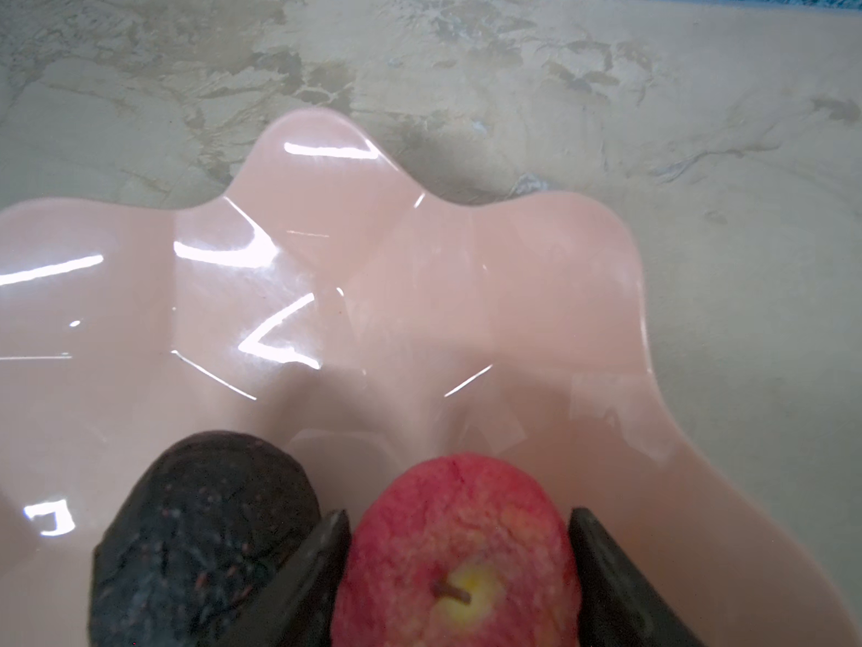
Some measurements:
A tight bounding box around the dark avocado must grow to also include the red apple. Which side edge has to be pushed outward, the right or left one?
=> right
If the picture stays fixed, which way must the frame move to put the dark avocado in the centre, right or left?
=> left
